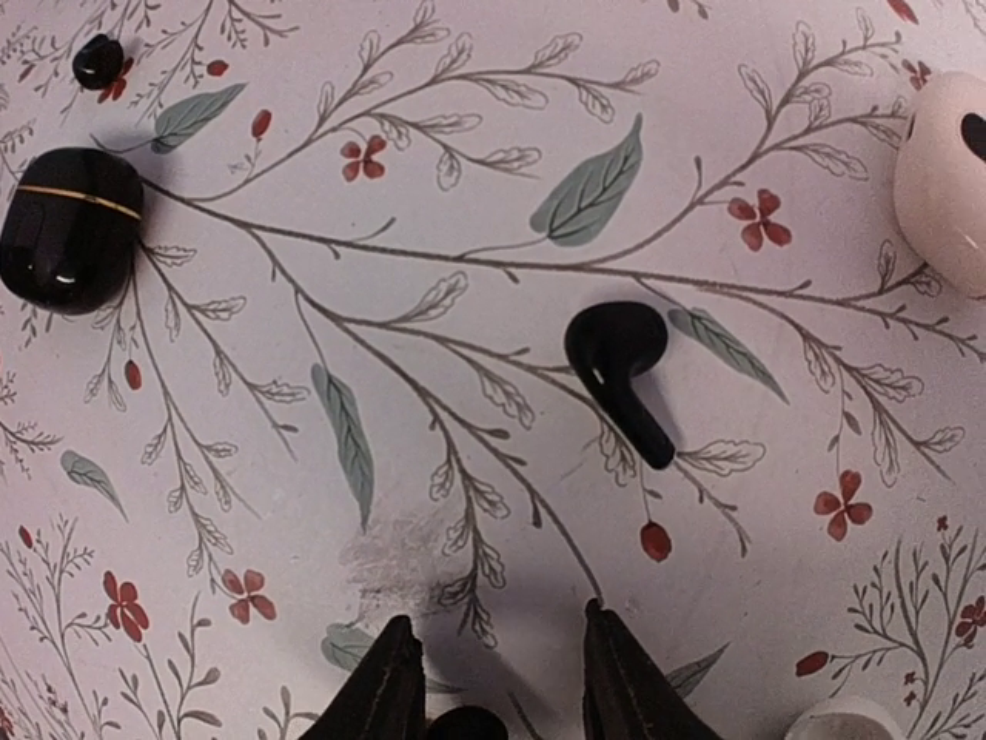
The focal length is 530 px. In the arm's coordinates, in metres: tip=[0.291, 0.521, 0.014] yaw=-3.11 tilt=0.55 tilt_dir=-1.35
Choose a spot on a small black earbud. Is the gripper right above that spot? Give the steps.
Small black earbud: pixel (97, 65)
Spot straight below the gripper: (504, 629)
Gap right in the image ≈ -0.125 m
Gap up in the image ≈ 0.155 m
Image right, in the arm's axes = (cos(yaw), sin(yaw)) = (cos(-3.11), sin(-3.11)) = (-1.000, -0.032)
Image up, in the arm's axes = (-sin(yaw), cos(yaw)) = (0.032, -1.000)
Move = gap right × image right + gap up × image up = -0.125 × (-1.000, -0.032) + 0.155 × (0.032, -1.000) = (0.130, -0.151) m
New position = tip + move = (0.291, 0.521) + (0.130, -0.151) = (0.421, 0.370) m
Length of the move = √(0.130² + (-0.151)²) = 0.199 m
Lined up (within 0.02 m)? 0.199 ≥ 0.02, so no
